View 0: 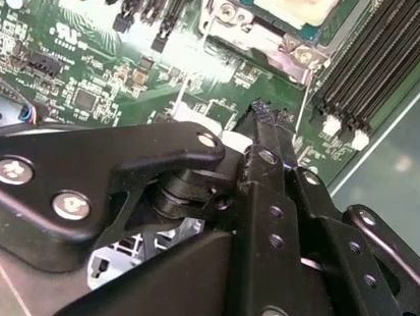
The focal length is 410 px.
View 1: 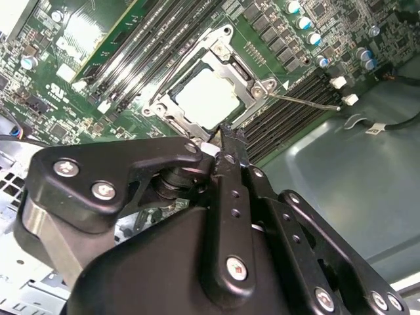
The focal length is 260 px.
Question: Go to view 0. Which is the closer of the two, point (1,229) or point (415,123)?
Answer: Going with point (1,229).

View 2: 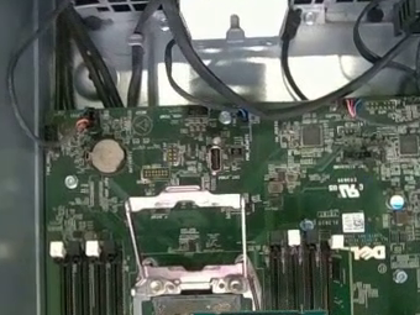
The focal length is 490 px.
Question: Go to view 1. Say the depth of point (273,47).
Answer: It's about 7.7 inches away.

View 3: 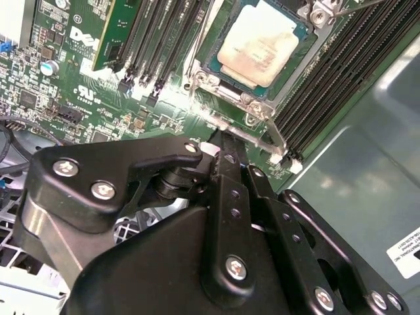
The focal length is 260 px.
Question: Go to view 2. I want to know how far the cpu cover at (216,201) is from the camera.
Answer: 9.7 inches or so.

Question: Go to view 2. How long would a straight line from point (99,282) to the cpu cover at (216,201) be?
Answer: It comes to 3.7 inches.

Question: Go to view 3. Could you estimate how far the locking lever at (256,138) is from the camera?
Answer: Looks like 8.4 inches.

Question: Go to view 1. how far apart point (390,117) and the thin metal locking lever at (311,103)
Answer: 2.3 inches

